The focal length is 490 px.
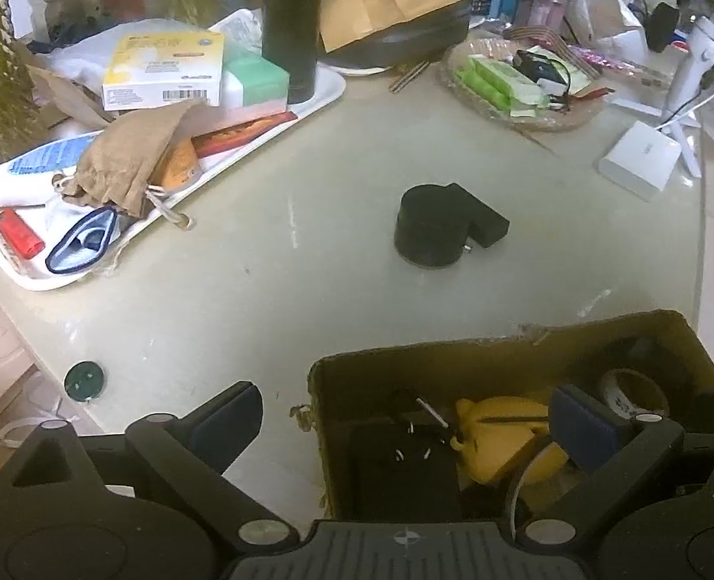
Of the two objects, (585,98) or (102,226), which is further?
(585,98)

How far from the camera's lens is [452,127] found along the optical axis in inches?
20.66

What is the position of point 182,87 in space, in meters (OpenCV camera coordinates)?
(-0.157, -0.175, 0.381)

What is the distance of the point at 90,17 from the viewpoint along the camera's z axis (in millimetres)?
600

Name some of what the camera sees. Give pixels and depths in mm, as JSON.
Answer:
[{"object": "brown cloth pouch", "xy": [132, 156], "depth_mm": 338}, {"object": "yellow box", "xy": [162, 68], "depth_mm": 380}, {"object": "white tray", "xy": [305, 107], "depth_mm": 520}]

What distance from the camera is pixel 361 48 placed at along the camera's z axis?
1.799 feet

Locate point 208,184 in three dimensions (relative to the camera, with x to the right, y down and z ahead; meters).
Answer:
(-0.140, -0.097, 0.429)

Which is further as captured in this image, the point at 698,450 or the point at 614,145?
the point at 614,145

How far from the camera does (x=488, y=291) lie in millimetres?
369

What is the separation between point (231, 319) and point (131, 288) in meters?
0.089

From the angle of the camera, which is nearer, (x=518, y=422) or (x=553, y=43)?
(x=518, y=422)

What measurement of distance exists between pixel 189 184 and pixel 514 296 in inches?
11.23

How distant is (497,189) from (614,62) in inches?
17.51

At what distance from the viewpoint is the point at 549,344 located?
0.852 feet

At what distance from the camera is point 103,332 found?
32.0 centimetres

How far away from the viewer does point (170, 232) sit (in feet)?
1.273

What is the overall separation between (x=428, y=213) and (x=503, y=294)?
0.286ft

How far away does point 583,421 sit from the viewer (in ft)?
0.356
